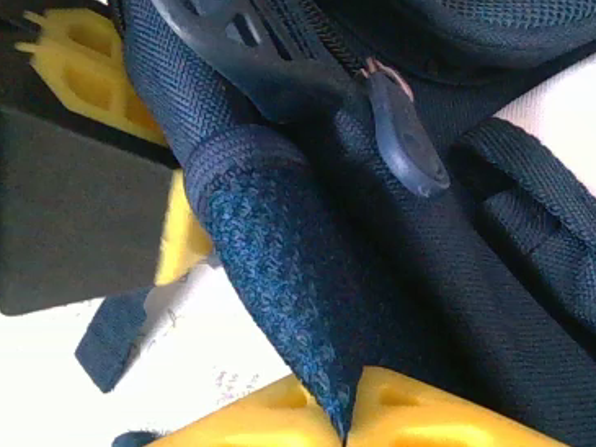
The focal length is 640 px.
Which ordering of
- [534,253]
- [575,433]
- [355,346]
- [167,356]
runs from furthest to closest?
[167,356], [534,253], [575,433], [355,346]

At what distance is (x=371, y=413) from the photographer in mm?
78

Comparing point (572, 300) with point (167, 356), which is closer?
point (572, 300)

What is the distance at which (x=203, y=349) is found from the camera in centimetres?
27.7

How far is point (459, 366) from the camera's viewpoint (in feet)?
0.34

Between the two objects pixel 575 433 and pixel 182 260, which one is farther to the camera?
pixel 182 260

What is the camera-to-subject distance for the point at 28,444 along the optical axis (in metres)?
0.29

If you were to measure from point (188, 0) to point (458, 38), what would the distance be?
67 millimetres

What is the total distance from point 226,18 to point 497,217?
0.07m

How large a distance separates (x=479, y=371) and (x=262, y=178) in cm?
4.7

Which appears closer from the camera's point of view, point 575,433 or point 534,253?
point 575,433

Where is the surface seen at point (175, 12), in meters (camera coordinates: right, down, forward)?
(-0.018, -0.030, 0.090)

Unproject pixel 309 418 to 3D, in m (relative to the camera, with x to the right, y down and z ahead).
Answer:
(0.001, 0.023, 0.077)

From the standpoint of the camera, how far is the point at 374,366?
0.281ft

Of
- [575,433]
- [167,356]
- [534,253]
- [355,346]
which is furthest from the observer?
[167,356]

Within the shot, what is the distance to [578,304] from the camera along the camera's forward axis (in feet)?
0.40

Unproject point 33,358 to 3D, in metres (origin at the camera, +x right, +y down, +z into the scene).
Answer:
(-0.119, 0.060, 0.300)

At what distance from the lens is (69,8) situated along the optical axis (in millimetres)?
141

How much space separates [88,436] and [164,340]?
4.9 centimetres

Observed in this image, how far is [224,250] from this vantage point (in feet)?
0.29

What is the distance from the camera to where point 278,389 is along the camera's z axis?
0.283 feet

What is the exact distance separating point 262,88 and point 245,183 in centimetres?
1.6
